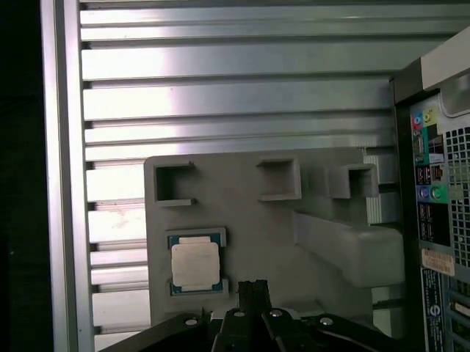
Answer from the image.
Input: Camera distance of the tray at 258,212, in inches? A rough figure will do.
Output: About 11 in
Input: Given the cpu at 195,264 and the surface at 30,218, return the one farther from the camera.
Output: The surface at 30,218
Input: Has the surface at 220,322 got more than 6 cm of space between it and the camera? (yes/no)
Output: Yes
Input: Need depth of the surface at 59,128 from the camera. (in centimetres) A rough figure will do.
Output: About 28 cm
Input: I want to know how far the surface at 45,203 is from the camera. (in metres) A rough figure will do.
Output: About 1.08 m
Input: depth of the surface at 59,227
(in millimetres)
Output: About 276 mm
